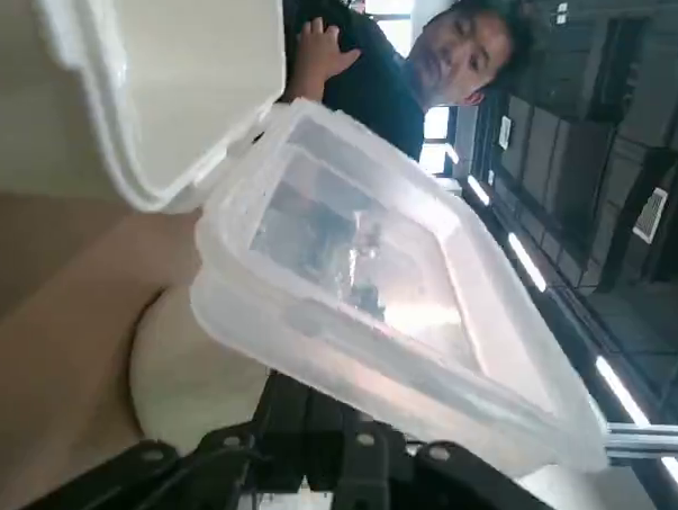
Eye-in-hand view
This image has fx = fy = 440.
How much larger is the depth of the surface at [512, 127] than that of the surface at [635, 311]?
[A] 1.9 m
[B] 1.0 m
[C] 0.5 m
[D] 0.3 m
[A]
Who's farther from the camera here, the surface at [193, 241] or the surface at [553, 104]?
[A] the surface at [553, 104]
[B] the surface at [193, 241]
[A]
Seen from the camera, which is farther off, the surface at [508, 113] or the surface at [73, 149]?
[A] the surface at [73, 149]
[B] the surface at [508, 113]
[B]
depth of the surface at [617, 27]
[A] 0.9 m
[B] 8.2 m
[C] 3.9 m
[D] 1.8 m
[C]
If I drew a straight line from the surface at [635, 311] to the surface at [617, 27], how long would it be?
[A] 2.5 m
[B] 10.6 m
[C] 5.2 m
[A]
The surface at [508, 113] to the surface at [512, 127], how far? Use metres. Roughly is fine.
0.2 m
